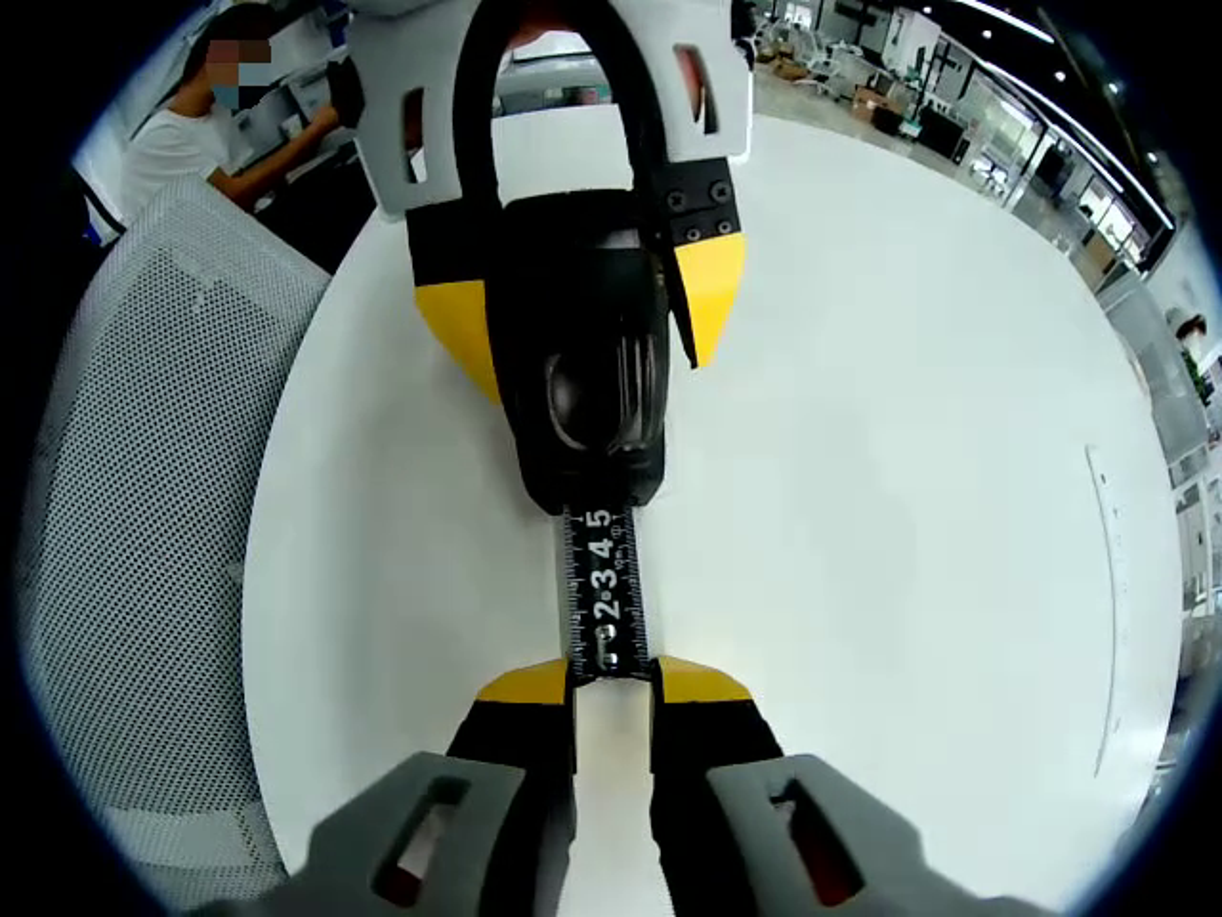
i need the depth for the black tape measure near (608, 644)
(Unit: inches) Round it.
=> 4 in.
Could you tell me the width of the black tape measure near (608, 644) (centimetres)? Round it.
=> 2 cm.
